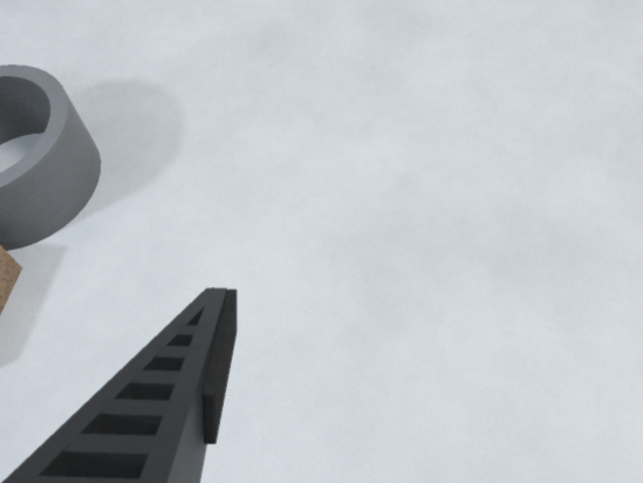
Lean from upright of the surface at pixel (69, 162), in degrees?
0
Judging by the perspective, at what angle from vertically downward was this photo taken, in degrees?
32
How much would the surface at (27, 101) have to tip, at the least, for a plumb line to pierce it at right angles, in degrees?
90
